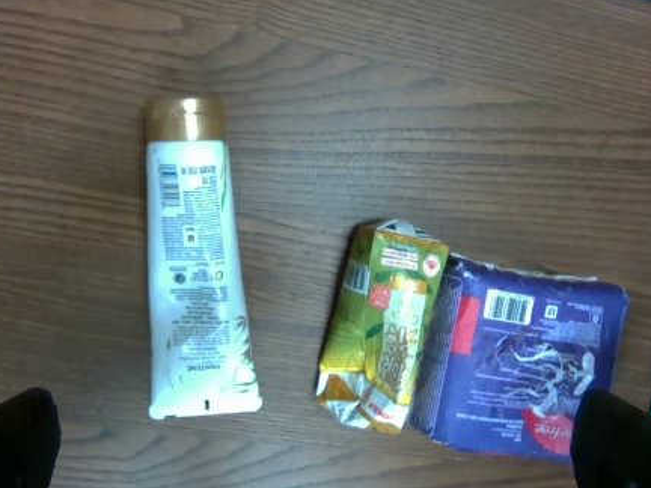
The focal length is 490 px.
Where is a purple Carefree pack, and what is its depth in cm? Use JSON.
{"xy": [526, 326], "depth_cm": 31.6}
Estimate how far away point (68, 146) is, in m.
0.320
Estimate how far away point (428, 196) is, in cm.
35.8
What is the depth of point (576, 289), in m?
0.326
